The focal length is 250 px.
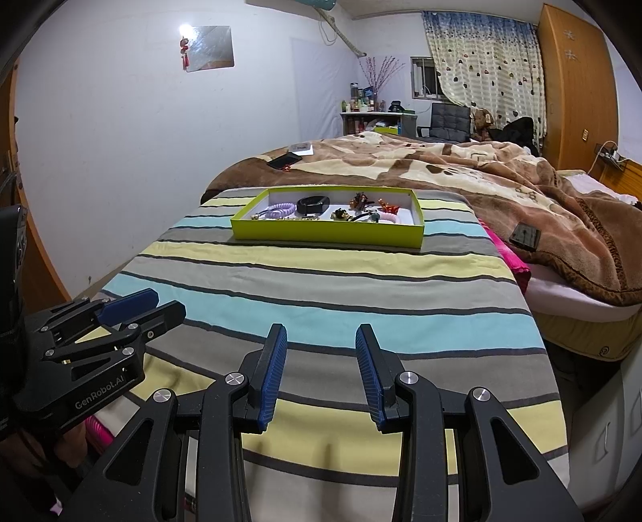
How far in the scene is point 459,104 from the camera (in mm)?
1777

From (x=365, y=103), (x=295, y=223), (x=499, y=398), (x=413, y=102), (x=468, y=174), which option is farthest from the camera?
(x=365, y=103)

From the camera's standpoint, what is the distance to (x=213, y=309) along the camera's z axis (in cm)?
24.4

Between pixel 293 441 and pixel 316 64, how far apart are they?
2.730 metres

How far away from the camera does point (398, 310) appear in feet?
0.735

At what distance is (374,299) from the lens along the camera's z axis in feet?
0.782

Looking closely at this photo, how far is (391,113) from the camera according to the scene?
6.856ft

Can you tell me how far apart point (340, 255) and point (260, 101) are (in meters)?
1.907

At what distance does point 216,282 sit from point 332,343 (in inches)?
6.43

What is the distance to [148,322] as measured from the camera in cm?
13.3

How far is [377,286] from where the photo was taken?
25.4 cm

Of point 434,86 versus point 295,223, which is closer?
point 295,223

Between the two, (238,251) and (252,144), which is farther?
(252,144)

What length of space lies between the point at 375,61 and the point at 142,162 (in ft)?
8.778

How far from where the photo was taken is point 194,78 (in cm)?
111.6

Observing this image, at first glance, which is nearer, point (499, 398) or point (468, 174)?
point (499, 398)

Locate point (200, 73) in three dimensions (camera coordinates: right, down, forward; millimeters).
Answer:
(-807, -1327, 1124)

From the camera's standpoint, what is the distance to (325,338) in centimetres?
20.6

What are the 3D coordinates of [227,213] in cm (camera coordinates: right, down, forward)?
(-18.6, -11.4, 46.8)

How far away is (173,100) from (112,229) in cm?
89.9

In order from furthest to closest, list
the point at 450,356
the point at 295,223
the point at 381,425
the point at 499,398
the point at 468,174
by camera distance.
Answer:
the point at 468,174, the point at 295,223, the point at 450,356, the point at 499,398, the point at 381,425

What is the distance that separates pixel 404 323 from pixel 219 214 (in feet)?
1.351

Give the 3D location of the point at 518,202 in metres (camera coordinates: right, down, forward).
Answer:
(0.638, -0.215, 0.579)
